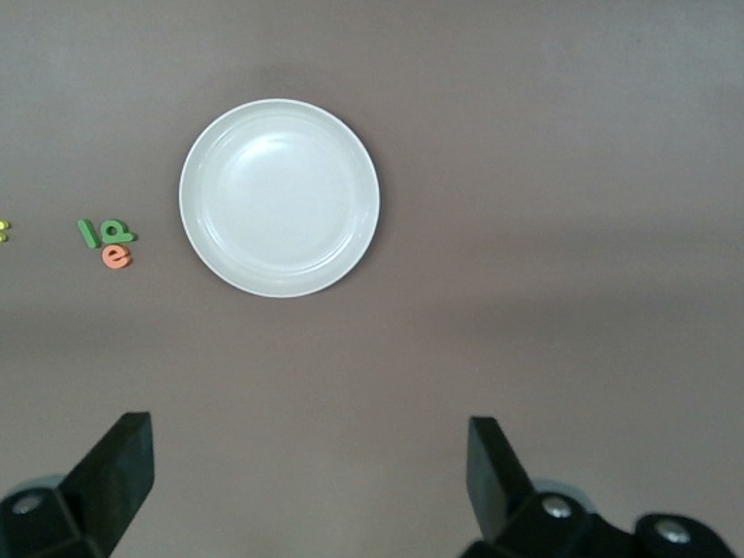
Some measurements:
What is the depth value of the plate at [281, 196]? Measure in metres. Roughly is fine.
0.55

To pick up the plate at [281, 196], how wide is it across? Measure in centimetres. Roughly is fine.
20

